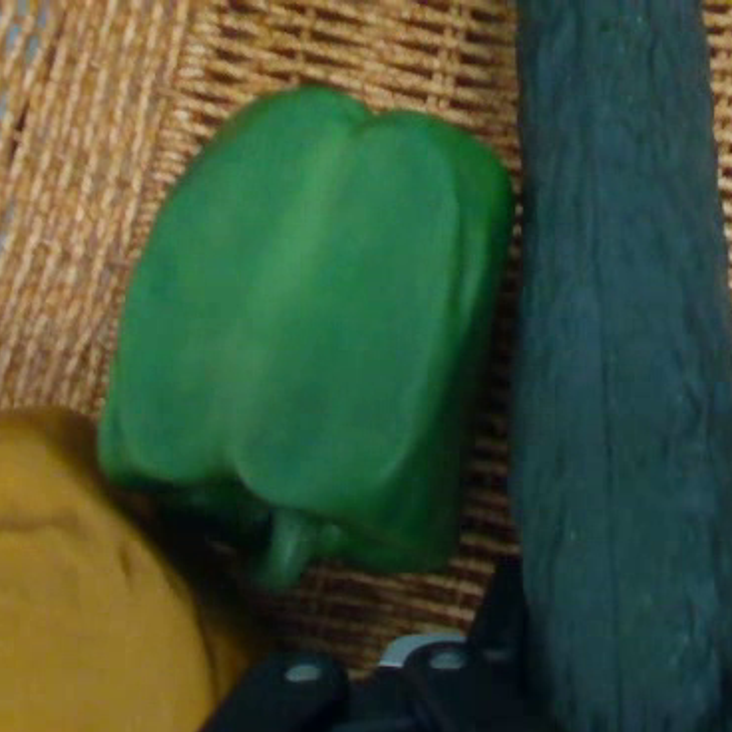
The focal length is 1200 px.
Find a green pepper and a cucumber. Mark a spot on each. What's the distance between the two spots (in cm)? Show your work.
Green pepper: pixel (315, 287), depth ≈ 19.5 cm
Cucumber: pixel (633, 476), depth ≈ 16.2 cm
Offset in the image plane ≈ 5.5 cm
Depth offset = 19.5 − 16.2 = 3.3 cm
Total distance = √(offset in the image plane² + depth offset²) = √(5.5² + 3.3²) = 6.4 cm
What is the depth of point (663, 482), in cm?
16.2
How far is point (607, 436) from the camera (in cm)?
16.4
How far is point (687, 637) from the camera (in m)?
0.156
